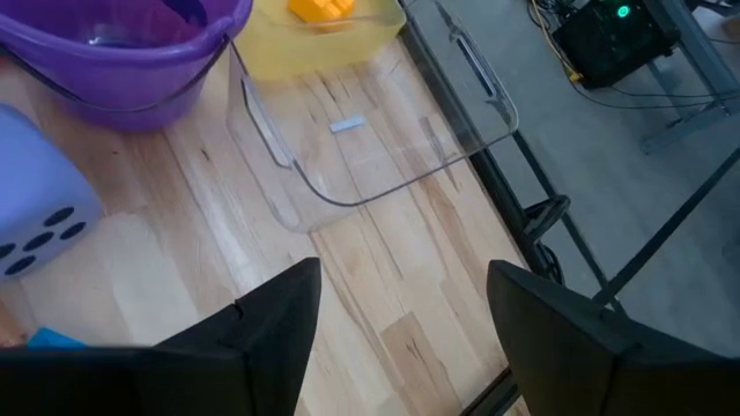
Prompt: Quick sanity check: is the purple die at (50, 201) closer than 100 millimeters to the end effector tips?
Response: No

